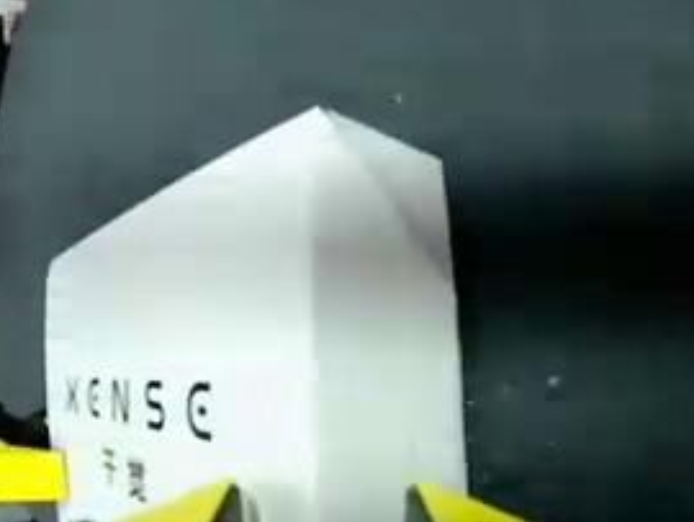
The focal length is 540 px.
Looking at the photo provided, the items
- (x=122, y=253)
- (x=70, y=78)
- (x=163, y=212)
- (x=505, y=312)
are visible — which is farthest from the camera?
(x=70, y=78)

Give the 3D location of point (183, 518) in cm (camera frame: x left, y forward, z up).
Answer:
(2.8, 8.4, -4.5)

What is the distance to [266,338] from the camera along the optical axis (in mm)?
112

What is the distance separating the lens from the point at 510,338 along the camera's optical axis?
0.122 metres

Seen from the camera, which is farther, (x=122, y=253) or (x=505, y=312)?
(x=122, y=253)

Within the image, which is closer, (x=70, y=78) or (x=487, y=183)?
(x=487, y=183)

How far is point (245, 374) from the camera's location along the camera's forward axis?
0.380ft

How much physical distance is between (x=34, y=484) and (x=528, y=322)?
215 millimetres

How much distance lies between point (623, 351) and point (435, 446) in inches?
1.89

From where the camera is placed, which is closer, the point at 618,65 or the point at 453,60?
the point at 618,65

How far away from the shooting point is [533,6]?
0.400 ft

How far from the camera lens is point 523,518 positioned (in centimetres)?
11.3

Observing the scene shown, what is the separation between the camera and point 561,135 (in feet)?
0.381

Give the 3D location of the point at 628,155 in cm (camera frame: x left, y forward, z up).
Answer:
(-6.1, 10.5, 2.3)

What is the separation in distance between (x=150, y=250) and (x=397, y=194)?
80mm

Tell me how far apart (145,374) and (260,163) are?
76 mm

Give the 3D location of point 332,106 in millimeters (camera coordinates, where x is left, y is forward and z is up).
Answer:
(4, 169, 50)

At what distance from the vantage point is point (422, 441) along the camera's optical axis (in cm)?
11.7

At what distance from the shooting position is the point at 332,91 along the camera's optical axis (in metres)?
0.170

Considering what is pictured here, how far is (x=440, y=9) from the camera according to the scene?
0.465 ft

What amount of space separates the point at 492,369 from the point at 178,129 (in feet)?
0.606

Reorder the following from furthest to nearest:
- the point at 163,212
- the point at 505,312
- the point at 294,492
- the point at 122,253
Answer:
the point at 122,253
the point at 163,212
the point at 505,312
the point at 294,492

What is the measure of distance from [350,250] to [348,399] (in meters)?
0.030
